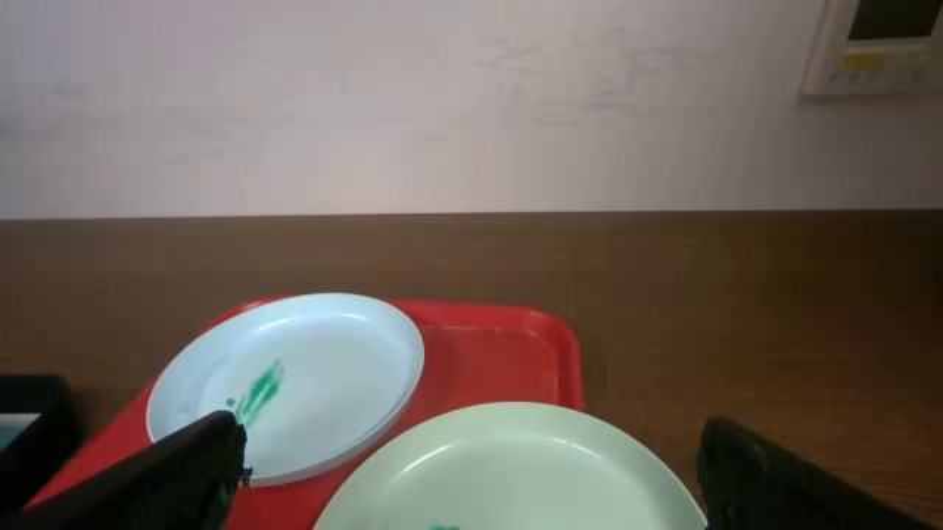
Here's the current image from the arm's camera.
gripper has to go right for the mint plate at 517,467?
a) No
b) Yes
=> b
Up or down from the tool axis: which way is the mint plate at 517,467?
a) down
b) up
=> a
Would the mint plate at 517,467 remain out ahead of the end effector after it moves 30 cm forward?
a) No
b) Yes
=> a
